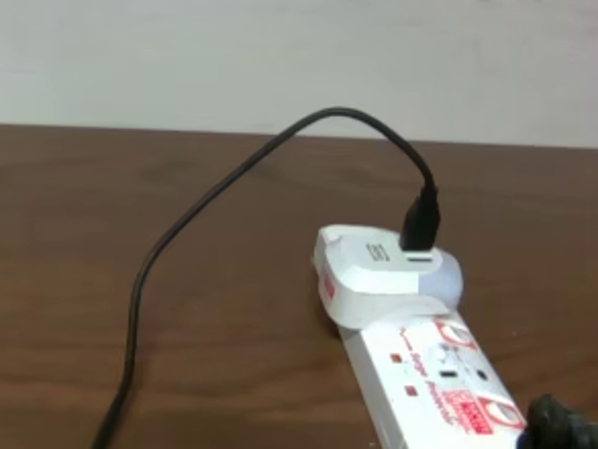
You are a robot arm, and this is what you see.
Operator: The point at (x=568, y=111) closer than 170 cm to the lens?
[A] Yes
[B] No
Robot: A
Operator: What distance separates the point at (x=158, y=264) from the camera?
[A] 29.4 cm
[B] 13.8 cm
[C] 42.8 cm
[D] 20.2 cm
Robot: C
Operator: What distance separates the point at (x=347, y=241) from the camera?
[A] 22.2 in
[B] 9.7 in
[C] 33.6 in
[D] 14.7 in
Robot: D
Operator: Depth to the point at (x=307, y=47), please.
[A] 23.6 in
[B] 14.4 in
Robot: A
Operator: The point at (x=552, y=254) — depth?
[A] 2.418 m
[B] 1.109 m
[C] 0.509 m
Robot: C
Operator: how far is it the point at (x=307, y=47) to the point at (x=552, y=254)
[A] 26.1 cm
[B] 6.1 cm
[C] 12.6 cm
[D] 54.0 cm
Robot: A
